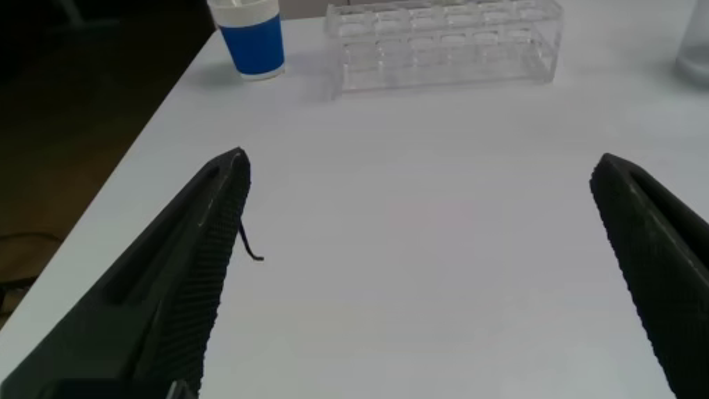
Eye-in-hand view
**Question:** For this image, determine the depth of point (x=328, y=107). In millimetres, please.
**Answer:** 474 millimetres

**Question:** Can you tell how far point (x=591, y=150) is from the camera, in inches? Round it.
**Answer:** 15 inches

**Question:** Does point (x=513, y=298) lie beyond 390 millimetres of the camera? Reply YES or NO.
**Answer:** NO

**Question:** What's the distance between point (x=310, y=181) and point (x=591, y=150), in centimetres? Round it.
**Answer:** 24 centimetres

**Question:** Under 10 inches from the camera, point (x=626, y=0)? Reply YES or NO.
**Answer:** NO

